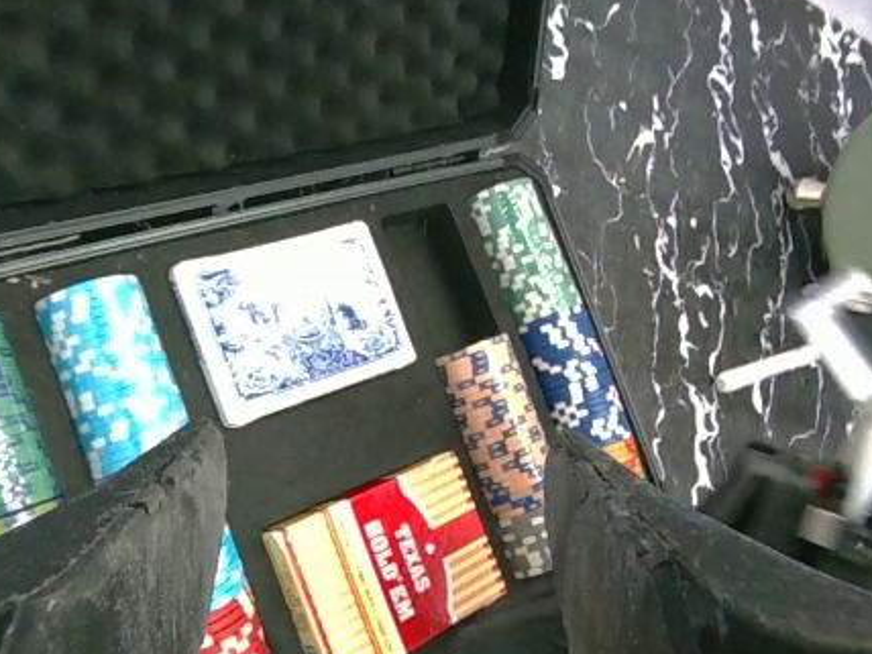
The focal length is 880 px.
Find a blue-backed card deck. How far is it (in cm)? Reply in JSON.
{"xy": [288, 302], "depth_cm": 35.8}
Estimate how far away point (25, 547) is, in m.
0.091
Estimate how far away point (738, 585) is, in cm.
8.1
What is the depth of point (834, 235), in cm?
61.2
